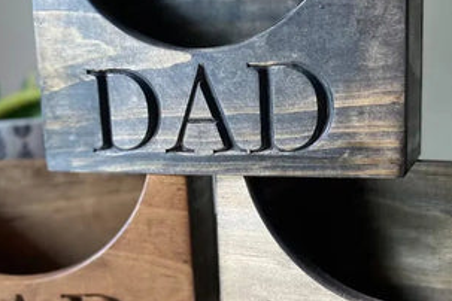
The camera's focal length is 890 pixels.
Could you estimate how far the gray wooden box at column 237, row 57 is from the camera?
35.5 cm
